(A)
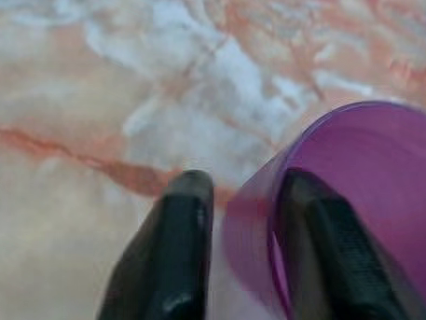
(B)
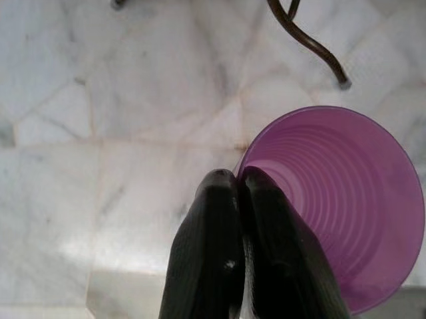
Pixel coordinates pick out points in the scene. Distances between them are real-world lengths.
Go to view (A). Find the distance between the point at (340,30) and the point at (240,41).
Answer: ~7 centimeters
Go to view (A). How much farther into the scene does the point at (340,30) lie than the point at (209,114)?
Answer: Approximately 5 centimeters.
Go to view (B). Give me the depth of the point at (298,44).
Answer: About 73 centimeters.
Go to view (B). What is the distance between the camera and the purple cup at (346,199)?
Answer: 13 centimeters, roughly.
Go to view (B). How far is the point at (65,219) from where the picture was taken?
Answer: Close to 64 centimeters.
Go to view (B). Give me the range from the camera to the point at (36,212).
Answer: Maybe 64 centimeters.
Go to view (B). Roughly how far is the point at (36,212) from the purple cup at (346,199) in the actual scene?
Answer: roughly 71 centimeters
